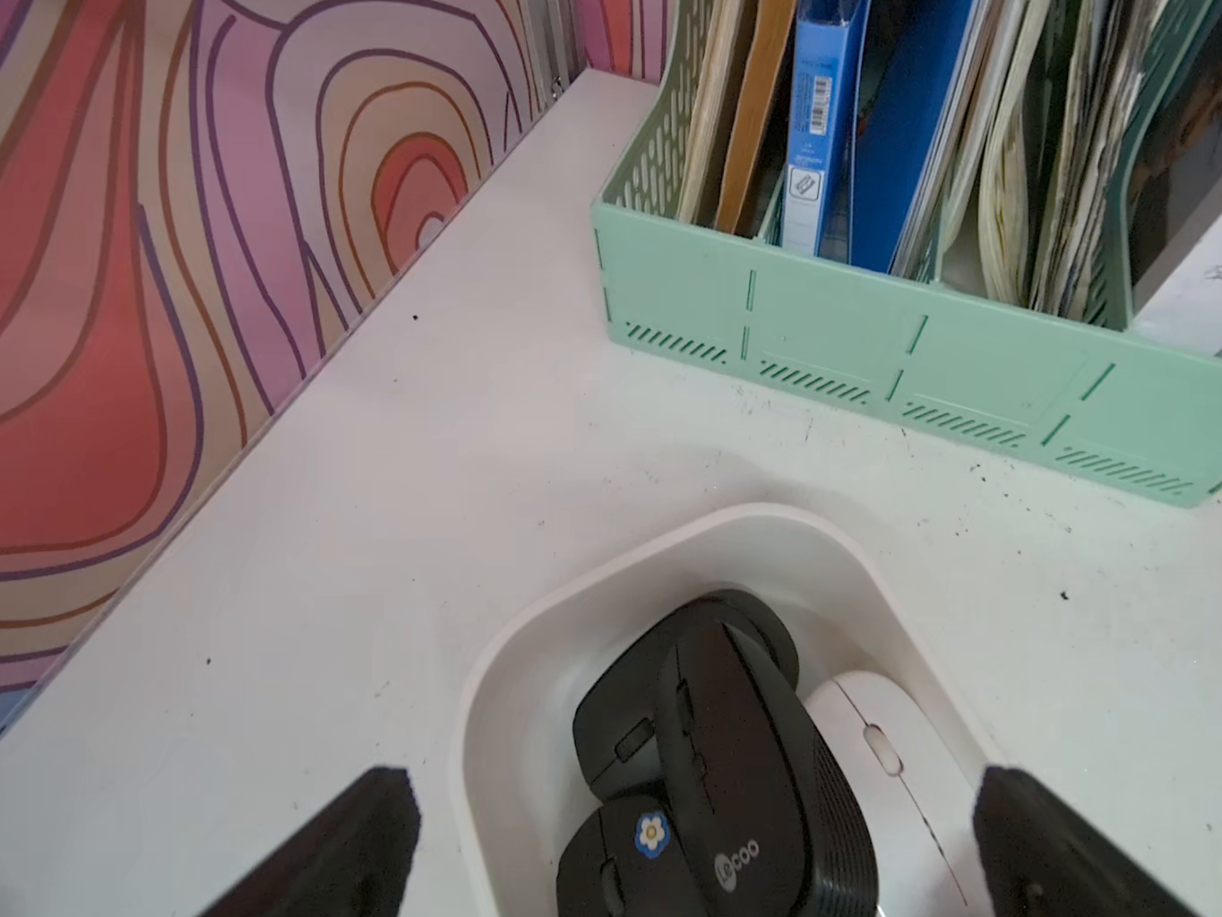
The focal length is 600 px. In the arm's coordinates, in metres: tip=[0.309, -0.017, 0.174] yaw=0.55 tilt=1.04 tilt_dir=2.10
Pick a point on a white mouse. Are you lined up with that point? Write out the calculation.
White mouse: pixel (883, 774)
Going straight down, the gripper lands at: (680, 841)
Offset right in the image ≈ 0.066 m
Offset up in the image ≈ 0.017 m
Image right, in the arm's axes = (cos(yaw), sin(yaw)) = (cos(0.55), sin(0.55)) = (0.853, 0.523)
Image up, in the arm's axes = (-sin(yaw), cos(yaw)) = (-0.523, 0.853)
Move = offset right · image right + offset up · image up = 0.066 · (0.853, 0.523) + 0.017 · (-0.523, 0.853) = (0.047, 0.049) m
New position = tip + move = (0.309, -0.017) + (0.047, 0.049) = (0.356, 0.032) m
Distance to move = √(0.047² + 0.049²) = 0.068 m
Lined up (within 0.02 m)? 0.068 ≥ 0.02, so no
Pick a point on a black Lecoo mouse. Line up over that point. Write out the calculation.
Black Lecoo mouse: pixel (758, 800)
Going straight down, the gripper lands at: (680, 841)
Offset right in the image ≈ 0.022 m
Offset up in the image ≈ 0.009 m
Image right, in the arm's axes = (cos(yaw), sin(yaw)) = (cos(0.55), sin(0.55)) = (0.853, 0.523)
Image up, in the arm's axes = (-sin(yaw), cos(yaw)) = (-0.523, 0.853)
Move = offset right · image right + offset up · image up = 0.022 · (0.853, 0.523) + 0.009 · (-0.523, 0.853) = (0.014, 0.019) m
New position = tip + move = (0.309, -0.017) + (0.014, 0.019) = (0.323, 0.002) m
Distance to move = √(0.014² + 0.019²) = 0.024 m
Lined up before moving (within 0.02 m)? 0.024 ≥ 0.02, so no
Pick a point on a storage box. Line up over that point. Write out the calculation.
Storage box: pixel (758, 520)
Going straight down, the gripper lands at: (680, 841)
Offset right in the image ≈ 0.030 m
Offset up in the image ≈ 0.105 m
Image right, in the arm's axes = (cos(yaw), sin(yaw)) = (cos(0.55), sin(0.55)) = (0.853, 0.523)
Image up, in the arm's axes = (-sin(yaw), cos(yaw)) = (-0.523, 0.853)
Move = offset right · image right + offset up · image up = 0.030 · (0.853, 0.523) + 0.105 · (-0.523, 0.853) = (-0.029, 0.105) m
New position = tip + move = (0.309, -0.017) + (-0.029, 0.105) = (0.280, 0.088) m
Distance to move = √((-0.029)² + 0.105²) = 0.109 m
Lined up before moving (within 0.02 m)? 0.109 ≥ 0.02, so no
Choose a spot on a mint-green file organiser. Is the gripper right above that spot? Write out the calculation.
Mint-green file organiser: pixel (944, 372)
Going straight down, the gripper lands at: (680, 841)
Offset right in the image ≈ 0.126 m
Offset up in the image ≈ 0.182 m
Image right, in the arm's axes = (cos(yaw), sin(yaw)) = (cos(0.55), sin(0.55)) = (0.853, 0.523)
Image up, in the arm's axes = (-sin(yaw), cos(yaw)) = (-0.523, 0.853)
Move = offset right · image right + offset up · image up = 0.126 · (0.853, 0.523) + 0.182 · (-0.523, 0.853) = (0.012, 0.221) m
New position = tip + move = (0.309, -0.017) + (0.012, 0.221) = (0.321, 0.204) m
Distance to move = √(0.012² + 0.221²) = 0.221 m
Lined up (within 0.02 m)? 0.221 ≥ 0.02, so no
